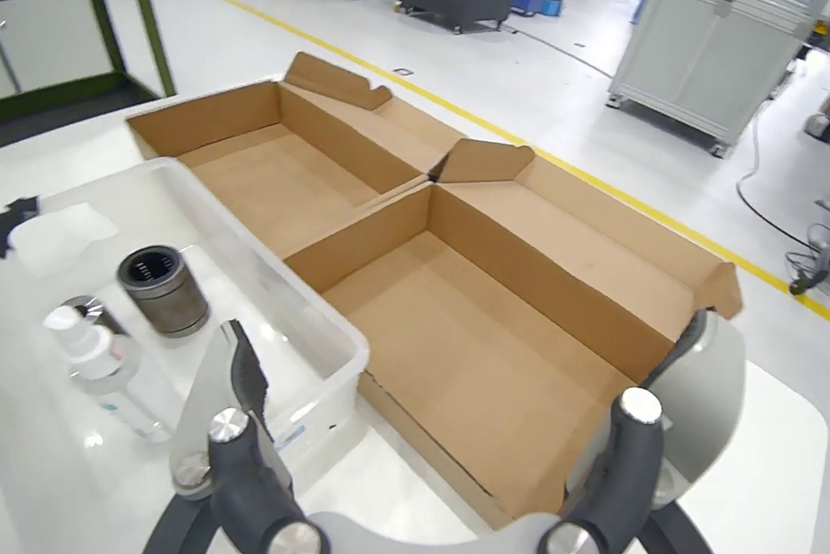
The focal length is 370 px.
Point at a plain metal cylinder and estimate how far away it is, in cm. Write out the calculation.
Location: (170, 319)
Opposite edges: (137, 250), (193, 333)
Size in pixels = √((193 − 137)² + (333 − 250)²) = 100 px
Actual size ≈ 8.4 cm
Distance = focal length × actual size ÷ size in pixels = 370 × 8.4 ÷ 100 = 31.1 cm
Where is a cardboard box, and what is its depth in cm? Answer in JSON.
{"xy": [506, 295], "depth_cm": 42.9}
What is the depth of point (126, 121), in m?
0.434
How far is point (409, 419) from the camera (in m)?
0.267
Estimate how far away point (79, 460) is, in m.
0.262
